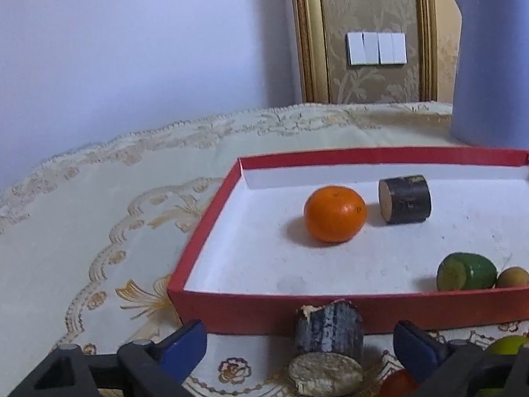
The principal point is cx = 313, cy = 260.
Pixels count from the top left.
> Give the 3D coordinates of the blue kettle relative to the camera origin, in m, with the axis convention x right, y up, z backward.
[0.256, 0.172, -0.344]
